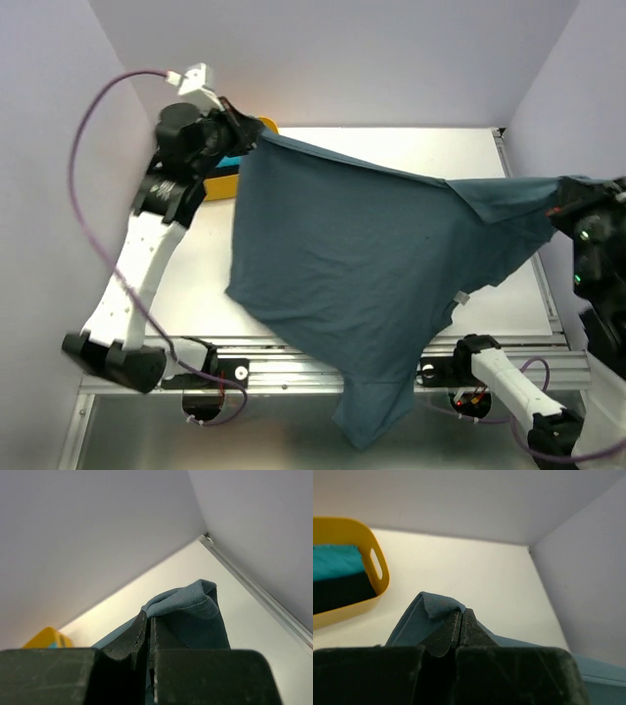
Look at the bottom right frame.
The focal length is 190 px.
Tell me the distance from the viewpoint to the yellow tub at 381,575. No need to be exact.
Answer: Estimated at 51 centimetres.
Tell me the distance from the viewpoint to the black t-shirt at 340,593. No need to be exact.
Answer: Estimated at 45 centimetres.
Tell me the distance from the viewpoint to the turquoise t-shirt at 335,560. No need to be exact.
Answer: Estimated at 46 centimetres.
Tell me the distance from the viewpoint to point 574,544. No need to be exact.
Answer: Estimated at 81 centimetres.
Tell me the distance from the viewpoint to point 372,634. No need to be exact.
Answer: Estimated at 48 centimetres.
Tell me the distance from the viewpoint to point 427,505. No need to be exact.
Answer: Estimated at 56 centimetres.
